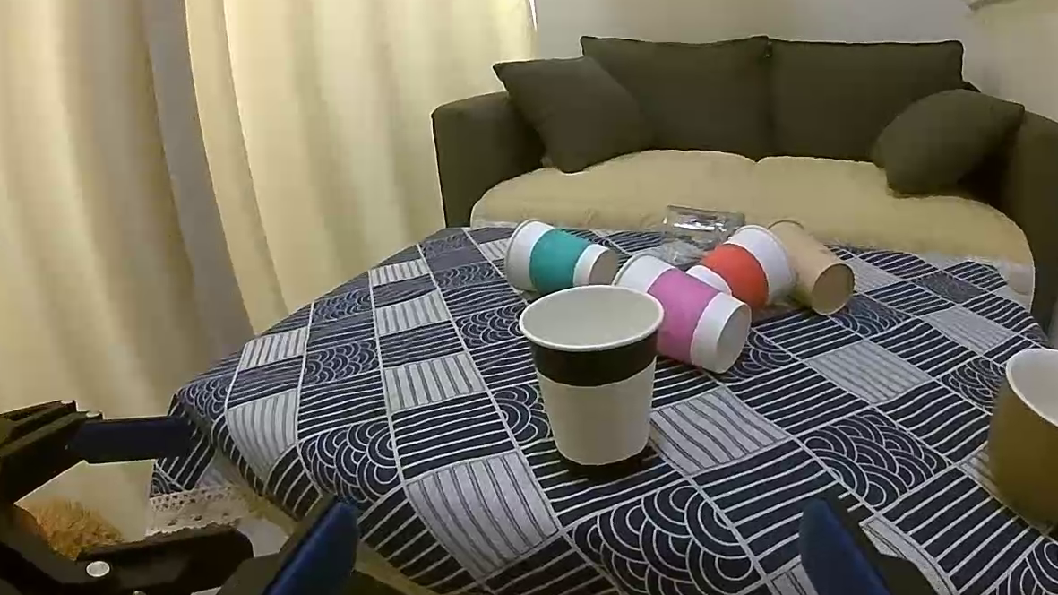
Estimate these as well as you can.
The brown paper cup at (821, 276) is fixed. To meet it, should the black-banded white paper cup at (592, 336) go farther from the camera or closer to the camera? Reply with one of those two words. farther
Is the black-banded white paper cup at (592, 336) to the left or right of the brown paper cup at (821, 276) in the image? left
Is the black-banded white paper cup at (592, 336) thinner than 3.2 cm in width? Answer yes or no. no
